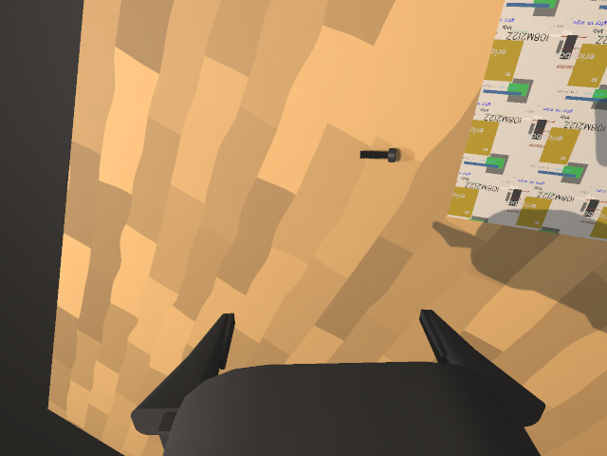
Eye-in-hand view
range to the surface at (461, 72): 0.279 m.
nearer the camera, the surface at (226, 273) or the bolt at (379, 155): The bolt at (379, 155).
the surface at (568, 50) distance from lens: 0.255 m.
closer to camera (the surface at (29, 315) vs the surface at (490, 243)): The surface at (490, 243).
